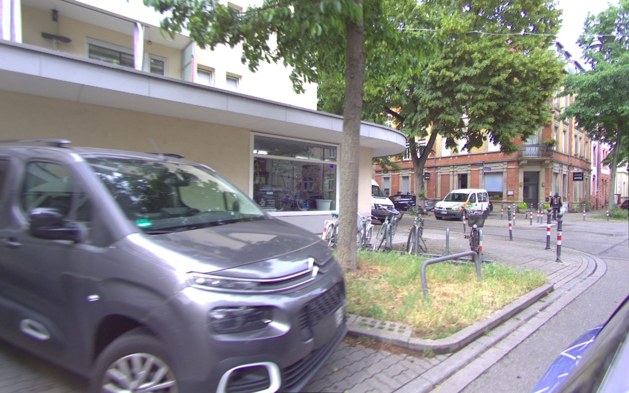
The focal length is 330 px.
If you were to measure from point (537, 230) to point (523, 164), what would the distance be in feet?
53.3

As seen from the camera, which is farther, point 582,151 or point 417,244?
point 582,151

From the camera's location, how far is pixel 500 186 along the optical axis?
28.1 m

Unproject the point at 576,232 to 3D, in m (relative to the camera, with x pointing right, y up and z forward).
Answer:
(10.15, -1.44, 12.42)

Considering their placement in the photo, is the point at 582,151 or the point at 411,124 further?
the point at 582,151

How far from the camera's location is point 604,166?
37.6 metres

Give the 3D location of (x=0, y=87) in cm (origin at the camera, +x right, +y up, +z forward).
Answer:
(-544, 177, 571)

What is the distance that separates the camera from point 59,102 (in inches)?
251

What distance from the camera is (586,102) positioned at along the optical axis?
2126 cm

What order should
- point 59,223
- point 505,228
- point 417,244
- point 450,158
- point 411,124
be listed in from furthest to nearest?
point 450,158
point 411,124
point 505,228
point 417,244
point 59,223

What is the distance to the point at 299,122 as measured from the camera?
324 inches

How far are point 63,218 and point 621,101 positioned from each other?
94.3ft

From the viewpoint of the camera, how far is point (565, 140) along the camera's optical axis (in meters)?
28.4

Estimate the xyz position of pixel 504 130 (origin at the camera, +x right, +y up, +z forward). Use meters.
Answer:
(9.81, 3.01, 16.42)

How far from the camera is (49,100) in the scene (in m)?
6.27

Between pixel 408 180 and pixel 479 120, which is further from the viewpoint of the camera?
pixel 408 180

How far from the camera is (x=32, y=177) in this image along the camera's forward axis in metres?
2.59

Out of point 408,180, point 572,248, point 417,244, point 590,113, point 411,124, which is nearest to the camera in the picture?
point 417,244

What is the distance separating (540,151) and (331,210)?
24.1 metres

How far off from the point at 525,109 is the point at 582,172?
56.8ft

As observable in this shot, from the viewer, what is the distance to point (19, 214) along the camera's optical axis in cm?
251

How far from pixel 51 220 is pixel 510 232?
14355 millimetres

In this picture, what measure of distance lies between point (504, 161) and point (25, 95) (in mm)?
30694
